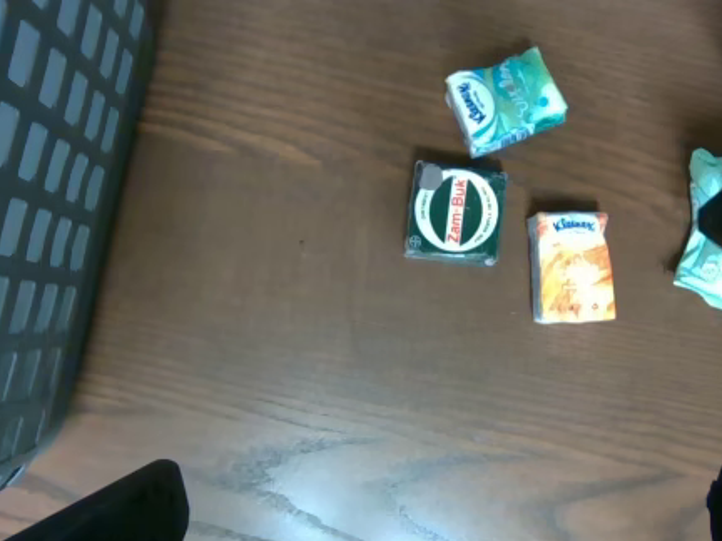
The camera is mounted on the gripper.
The pale green wipes packet at pixel (503, 97): lateral and vertical shift needed to align the TCP (cm)? Roughly is fine. Write numbers in words.

Right by four centimetres, up by four centimetres

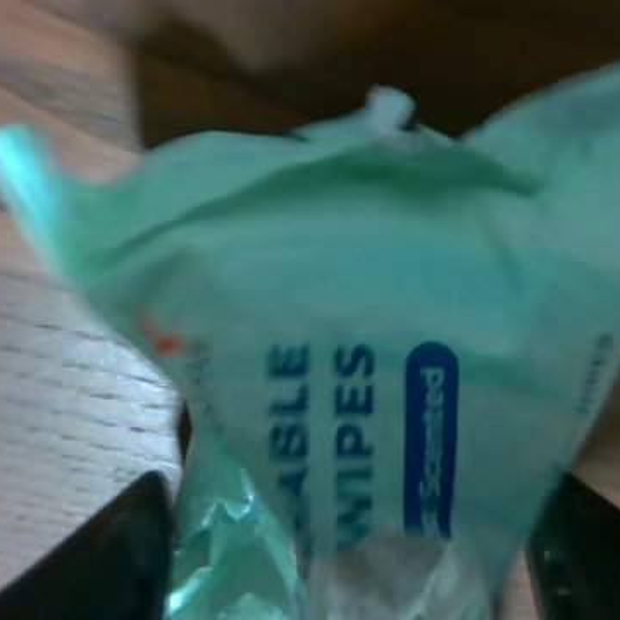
The mint wipes pack at pixel (381, 283): lateral and vertical shift needed to align the TCP (cm)? Roughly is fine. Write numbers in words.

Right by one centimetre, up by four centimetres

